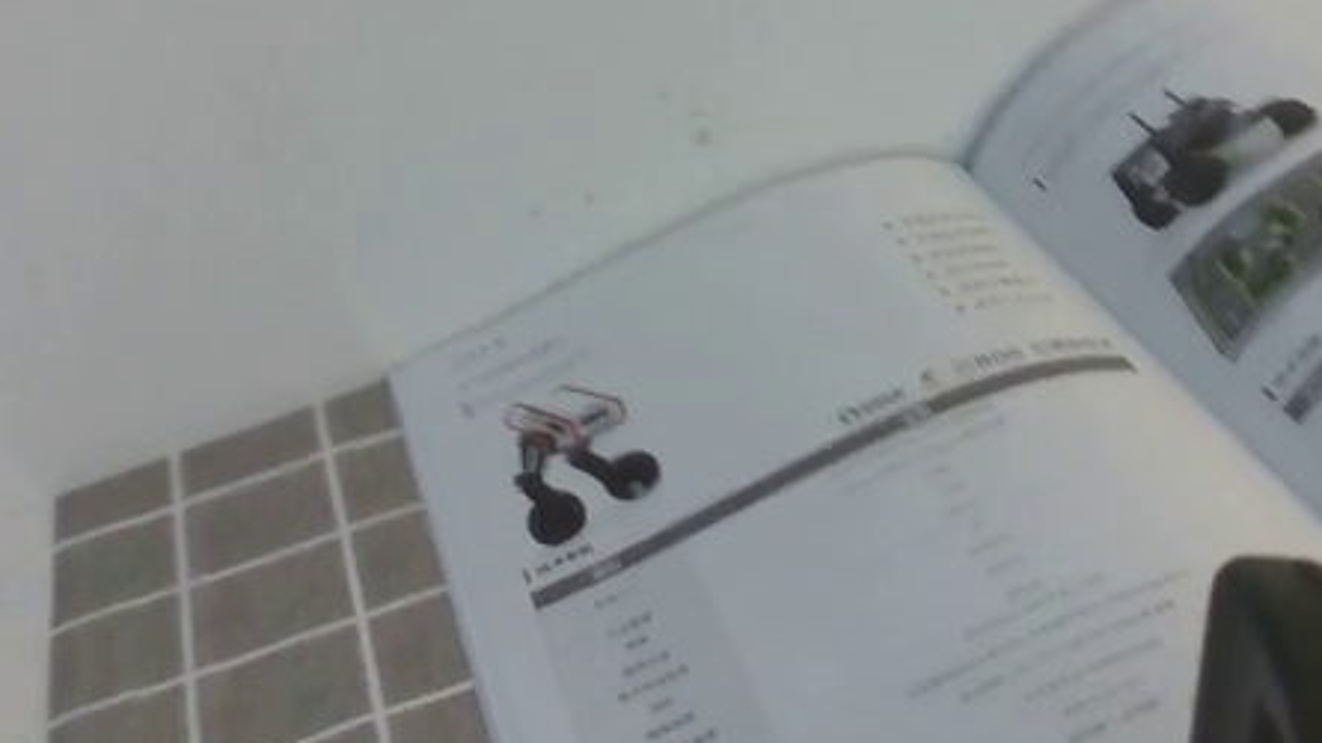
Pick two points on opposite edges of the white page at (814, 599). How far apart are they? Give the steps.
Physical size ≈ 21.4 cm
Edges: (484, 694), (1261, 472)
Apparent size = sqrt((1261 - 484)^2 + (694 - 472)^2) = 808 px
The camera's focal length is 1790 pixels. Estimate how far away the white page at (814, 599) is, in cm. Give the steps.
Distance = focal length * physical size / apparent size = 1790 * 21.4 / 808 = 47.4 cm
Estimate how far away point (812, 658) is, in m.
0.452
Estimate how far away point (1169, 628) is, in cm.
42.6
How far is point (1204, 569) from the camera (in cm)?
44.0
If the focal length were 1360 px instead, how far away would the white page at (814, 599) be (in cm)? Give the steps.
Distance = focal length * physical size / apparent size = 1360 * 21.4 / 808 = 36.0 cm
